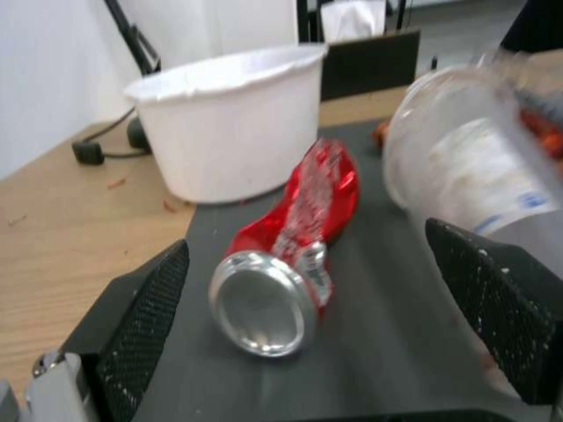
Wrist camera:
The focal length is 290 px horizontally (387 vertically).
Seen from the camera, the spot at pixel (x=293, y=400) lies at a depth of 0.143 m.
Seen from the camera, the can @ (x=292, y=247) lies at a depth of 0.158 m.
Seen from the camera, the shaker cup @ (x=468, y=170) lies at a depth of 0.145 m.
